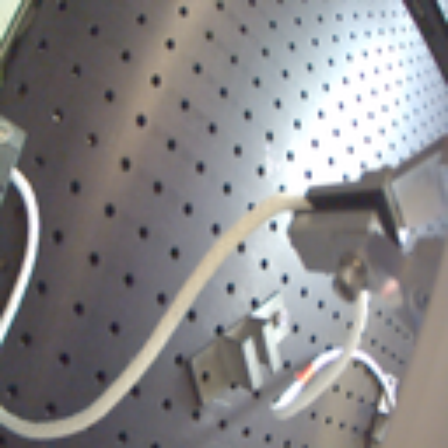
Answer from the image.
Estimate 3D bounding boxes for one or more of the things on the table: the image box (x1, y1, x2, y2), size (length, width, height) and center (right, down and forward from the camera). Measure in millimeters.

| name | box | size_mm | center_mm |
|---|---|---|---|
| gray metal bracket | [189, 294, 290, 406] | [90, 32, 29] | [21, 70, 261] |

